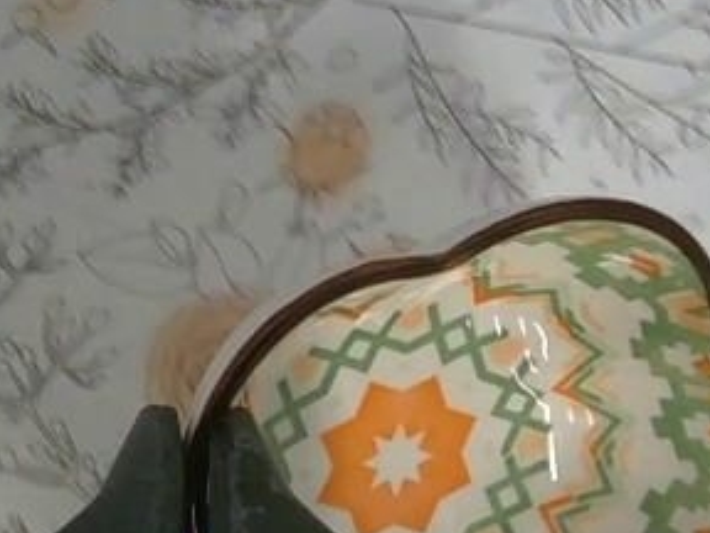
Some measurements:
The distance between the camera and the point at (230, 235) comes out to 239 mm.
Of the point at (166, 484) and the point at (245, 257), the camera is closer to the point at (166, 484).
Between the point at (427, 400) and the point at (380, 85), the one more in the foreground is the point at (427, 400).
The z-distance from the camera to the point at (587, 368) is 174 mm.
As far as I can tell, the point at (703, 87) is 264 mm from the camera.
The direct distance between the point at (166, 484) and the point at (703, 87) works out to 196 mm.
